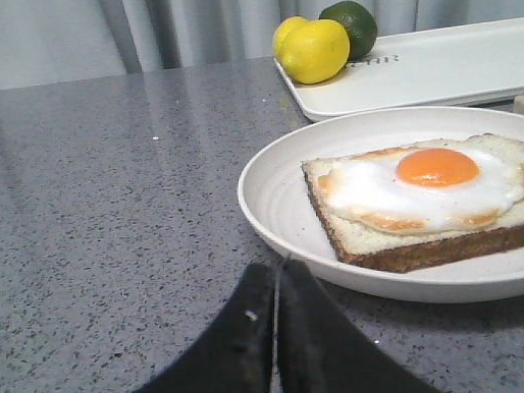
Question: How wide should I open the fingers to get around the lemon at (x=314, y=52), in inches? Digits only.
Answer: 3.0

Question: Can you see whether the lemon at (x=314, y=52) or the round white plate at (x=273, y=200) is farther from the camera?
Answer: lemon

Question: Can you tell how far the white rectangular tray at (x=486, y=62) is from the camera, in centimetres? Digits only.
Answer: 53.4

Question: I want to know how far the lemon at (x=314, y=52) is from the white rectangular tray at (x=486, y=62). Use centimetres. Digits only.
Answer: 18.9

